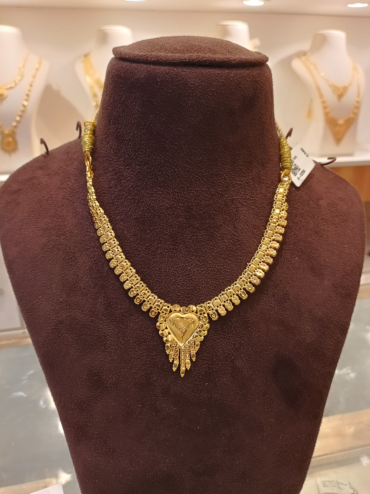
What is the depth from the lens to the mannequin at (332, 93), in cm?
116.2
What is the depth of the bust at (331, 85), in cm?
116.2
